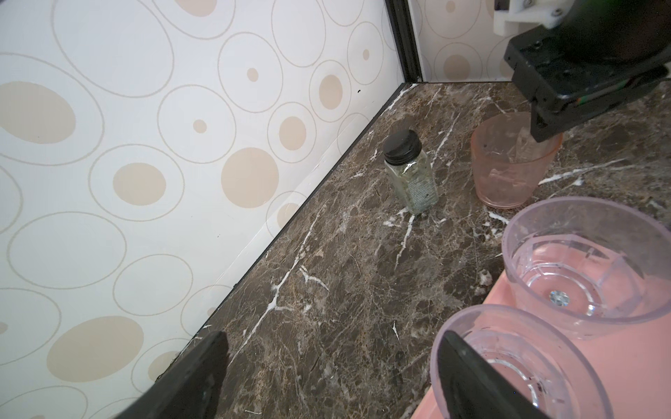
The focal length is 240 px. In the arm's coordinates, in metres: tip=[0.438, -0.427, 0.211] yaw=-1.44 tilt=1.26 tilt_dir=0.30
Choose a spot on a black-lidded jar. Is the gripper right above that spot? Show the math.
Black-lidded jar: pixel (406, 160)
Where the gripper would land: (425, 398)
Offset right in the picture ≈ 0.051 m (as if seen from straight overhead; perspective puts the point's pixel left of the landing spot)
Offset up in the picture ≈ 0.190 m
Picture right, in the arm's axes = (cos(yaw), sin(yaw)) = (cos(-1.44), sin(-1.44)) = (0.130, -0.991)
Picture up, in the arm's axes = (-sin(yaw), cos(yaw)) = (0.991, 0.130)
Move = offset right * picture right + offset up * picture up = 0.051 * (0.130, -0.991) + 0.190 * (0.991, 0.130) = (0.195, -0.026) m
Target = tip + move = (0.438, -0.427) + (0.195, -0.026) = (0.633, -0.453) m
Distance to move = sqrt(0.195^2 + (-0.026)^2) = 0.197 m
Lined up (within 0.02 m)? 0.197 >= 0.02, so no
